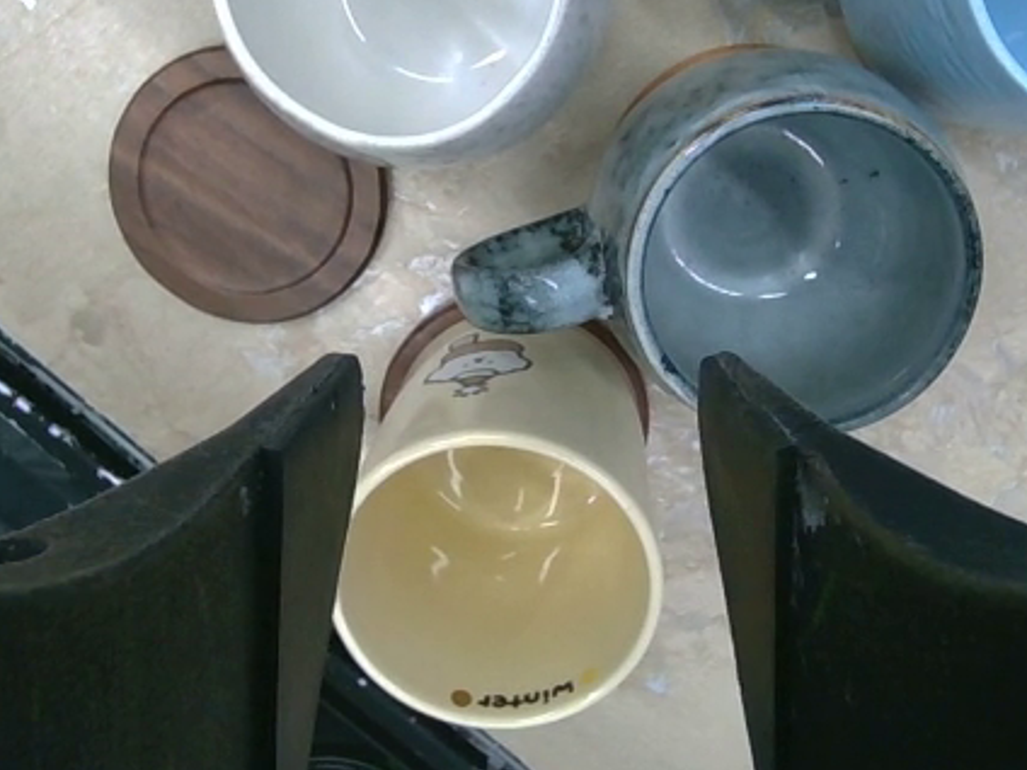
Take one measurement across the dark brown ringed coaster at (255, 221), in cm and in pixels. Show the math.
Physical size ≈ 8.9 cm
Opposite edges: (123, 114), (349, 285)
Apparent size = √((349 − 123)² + (285 − 114)²) = 283 px
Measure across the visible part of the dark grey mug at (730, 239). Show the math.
Physical size ≈ 8.5 cm
Opposite edges: (676, 392), (797, 53)
Apparent size = √((797 − 676)² + (392 − 53)²) = 360 px
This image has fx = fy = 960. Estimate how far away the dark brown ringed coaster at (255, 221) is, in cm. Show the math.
Depth = focal length × physical size ÷ apparent size = 960 × 8.9 ÷ 283 = 30.2 cm
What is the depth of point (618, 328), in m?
0.236
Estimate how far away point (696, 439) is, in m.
0.325
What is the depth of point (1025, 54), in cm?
27.7
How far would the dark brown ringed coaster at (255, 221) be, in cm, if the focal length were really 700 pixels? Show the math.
Depth = focal length × physical size ÷ apparent size = 700 × 8.9 ÷ 283 = 22.0 cm
